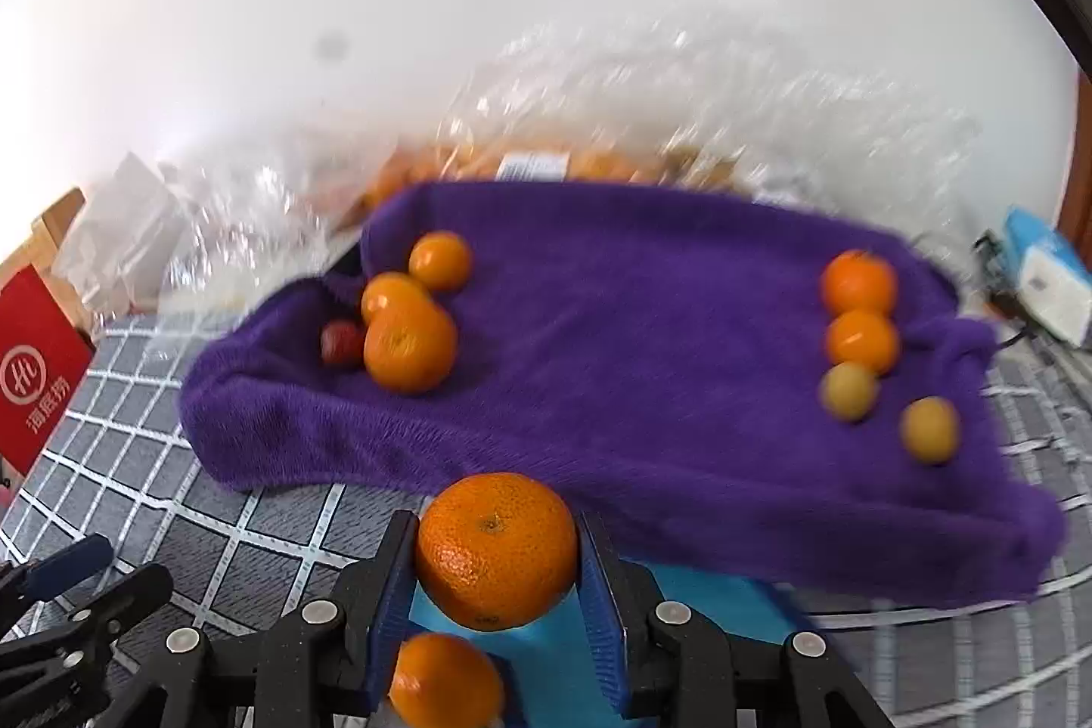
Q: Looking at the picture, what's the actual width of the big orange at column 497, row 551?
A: Approximately 0.04 meters
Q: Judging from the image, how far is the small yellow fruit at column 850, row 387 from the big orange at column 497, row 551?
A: Approximately 0.15 meters
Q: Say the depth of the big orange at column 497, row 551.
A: Approximately 0.10 meters
